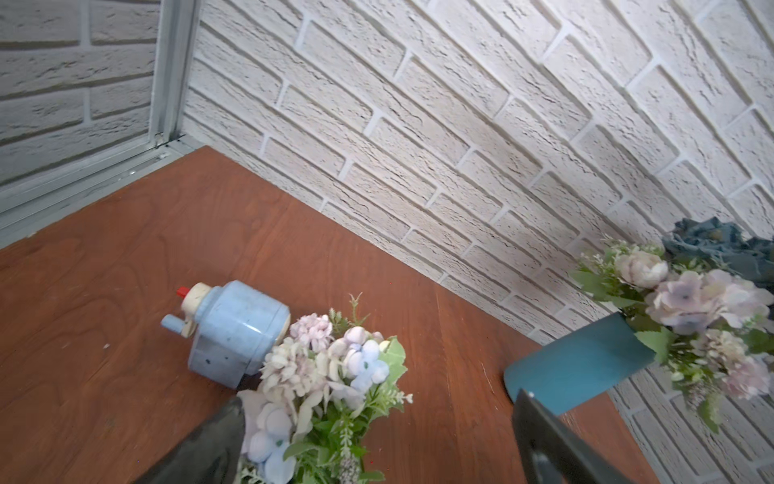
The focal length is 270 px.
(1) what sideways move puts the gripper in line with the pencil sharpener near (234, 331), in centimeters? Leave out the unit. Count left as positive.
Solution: 11.6
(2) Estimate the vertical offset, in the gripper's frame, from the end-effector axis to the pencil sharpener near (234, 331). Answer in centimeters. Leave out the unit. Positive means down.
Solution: 6.5
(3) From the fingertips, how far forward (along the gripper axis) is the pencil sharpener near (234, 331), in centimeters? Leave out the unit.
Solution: 11.1
